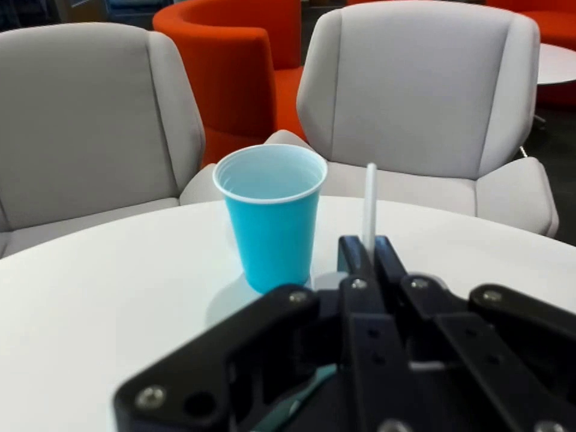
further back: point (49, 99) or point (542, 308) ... point (49, 99)
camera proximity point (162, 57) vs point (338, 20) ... point (162, 57)
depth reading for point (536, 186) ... 84 centimeters
